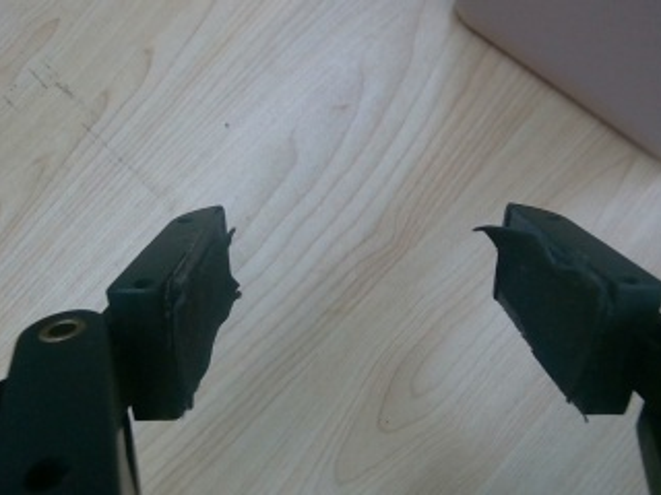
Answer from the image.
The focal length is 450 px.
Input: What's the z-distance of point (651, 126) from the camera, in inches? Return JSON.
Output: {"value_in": 7.6}
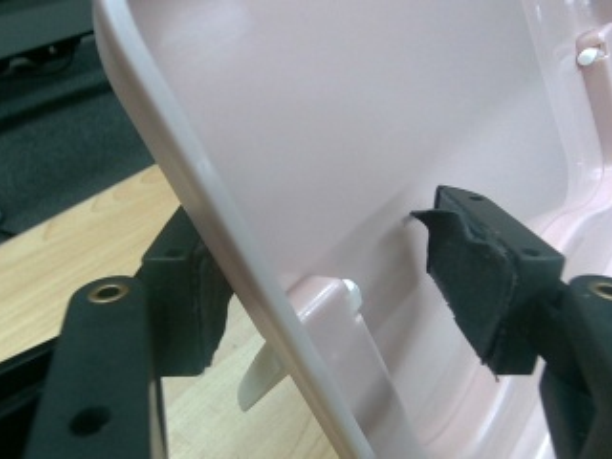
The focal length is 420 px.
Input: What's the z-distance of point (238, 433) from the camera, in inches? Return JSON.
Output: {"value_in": 9.1}
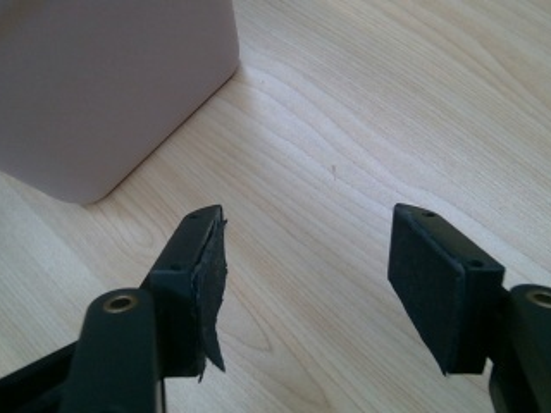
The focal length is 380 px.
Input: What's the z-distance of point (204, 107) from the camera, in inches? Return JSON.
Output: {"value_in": 9.5}
